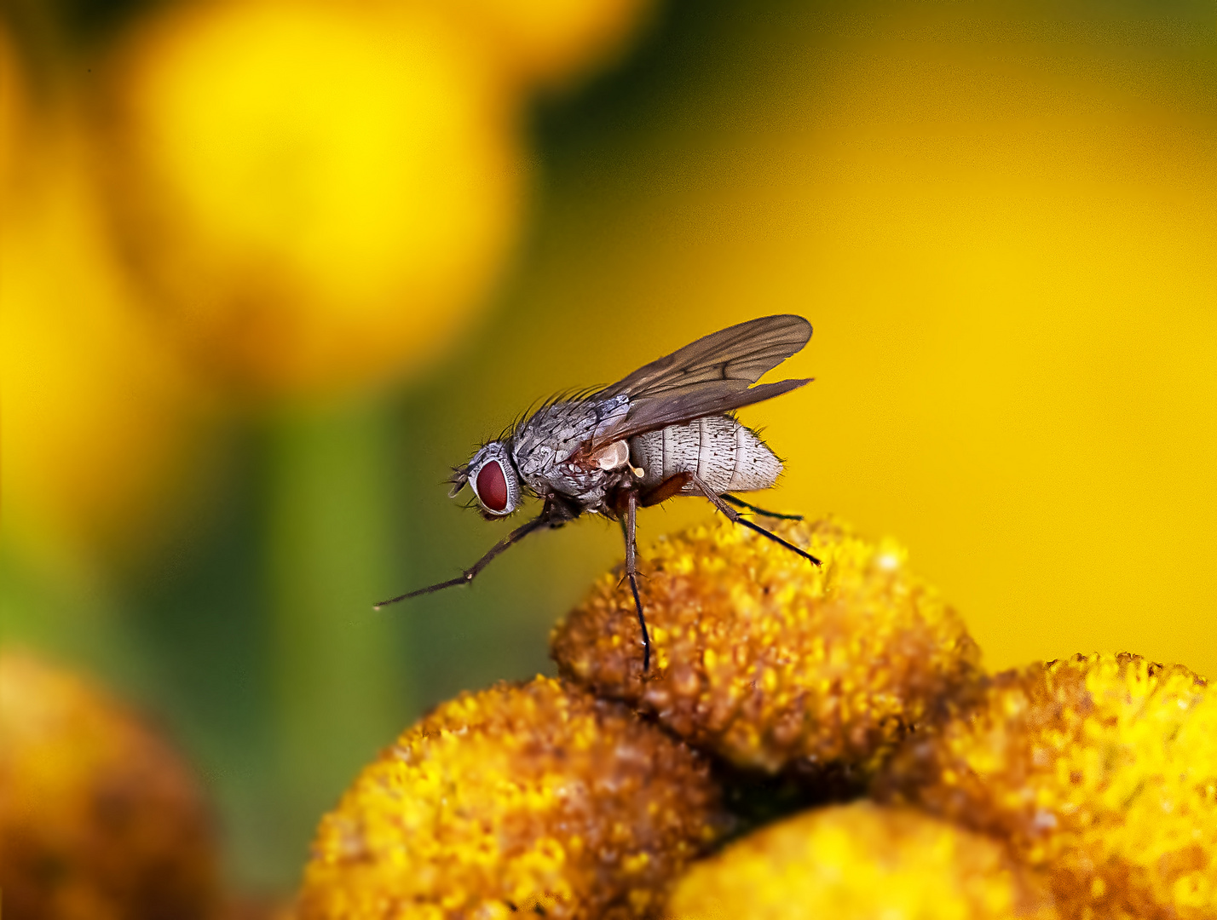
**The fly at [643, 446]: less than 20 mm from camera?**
no

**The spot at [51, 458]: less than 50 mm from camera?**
yes

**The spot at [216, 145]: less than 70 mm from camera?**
yes

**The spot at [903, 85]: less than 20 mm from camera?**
no

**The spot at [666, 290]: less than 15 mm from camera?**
no

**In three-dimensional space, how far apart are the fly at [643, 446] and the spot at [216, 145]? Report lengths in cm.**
It's about 1.0 cm.

